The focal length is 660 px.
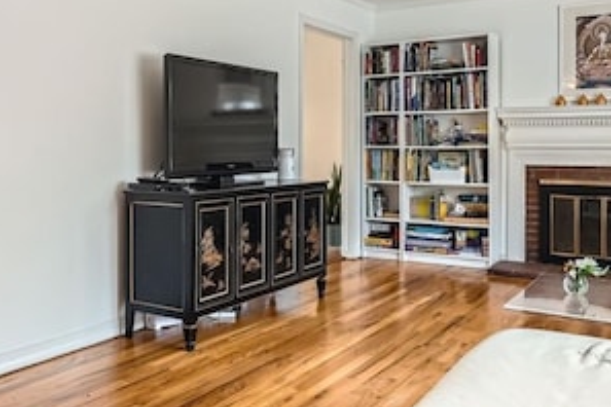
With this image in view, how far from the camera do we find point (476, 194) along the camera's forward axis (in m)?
5.90

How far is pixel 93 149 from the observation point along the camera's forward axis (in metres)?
3.39

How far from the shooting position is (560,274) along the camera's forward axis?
5.24 meters

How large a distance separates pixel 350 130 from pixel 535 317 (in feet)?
8.61

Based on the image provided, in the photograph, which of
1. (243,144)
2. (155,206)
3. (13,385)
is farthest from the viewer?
(243,144)

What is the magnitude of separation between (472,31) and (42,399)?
4.61 meters

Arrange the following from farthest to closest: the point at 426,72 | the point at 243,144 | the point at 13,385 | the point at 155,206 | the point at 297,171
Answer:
the point at 426,72 → the point at 297,171 → the point at 243,144 → the point at 155,206 → the point at 13,385

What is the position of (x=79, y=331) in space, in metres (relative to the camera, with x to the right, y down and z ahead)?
(-1.16, 0.65, 3.39)

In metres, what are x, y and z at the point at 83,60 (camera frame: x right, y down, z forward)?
(-1.14, -0.73, 3.28)

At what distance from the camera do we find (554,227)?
5568mm

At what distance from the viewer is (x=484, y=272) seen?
5.49 meters

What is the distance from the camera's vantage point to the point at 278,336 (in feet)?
12.0

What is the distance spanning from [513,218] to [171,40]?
338 centimetres

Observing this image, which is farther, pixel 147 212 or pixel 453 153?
pixel 453 153

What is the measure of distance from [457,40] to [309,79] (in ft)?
5.32

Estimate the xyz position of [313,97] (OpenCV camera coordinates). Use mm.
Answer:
(80, -1100, 6711)

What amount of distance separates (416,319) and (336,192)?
7.65 feet

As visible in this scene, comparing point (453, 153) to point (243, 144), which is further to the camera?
point (453, 153)

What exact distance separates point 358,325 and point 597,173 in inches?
105

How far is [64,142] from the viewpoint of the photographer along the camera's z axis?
3229mm

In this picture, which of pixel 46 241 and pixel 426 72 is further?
pixel 426 72

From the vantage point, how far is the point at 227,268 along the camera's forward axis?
361cm

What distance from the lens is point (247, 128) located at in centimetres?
415
